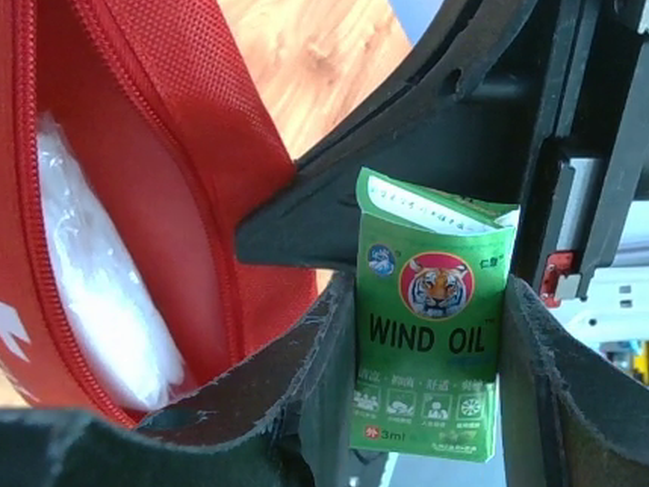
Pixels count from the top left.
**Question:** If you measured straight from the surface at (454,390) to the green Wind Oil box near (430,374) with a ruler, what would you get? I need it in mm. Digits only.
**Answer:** 6

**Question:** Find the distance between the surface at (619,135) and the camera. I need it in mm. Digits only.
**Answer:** 151

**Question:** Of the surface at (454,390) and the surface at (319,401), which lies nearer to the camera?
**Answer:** surface at (319,401)

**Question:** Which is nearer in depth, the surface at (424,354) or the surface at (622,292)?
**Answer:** surface at (424,354)

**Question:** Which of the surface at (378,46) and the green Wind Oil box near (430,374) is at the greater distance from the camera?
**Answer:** surface at (378,46)

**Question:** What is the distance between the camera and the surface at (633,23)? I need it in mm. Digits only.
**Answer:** 132

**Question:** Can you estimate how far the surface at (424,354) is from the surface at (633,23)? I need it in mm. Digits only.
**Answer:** 85

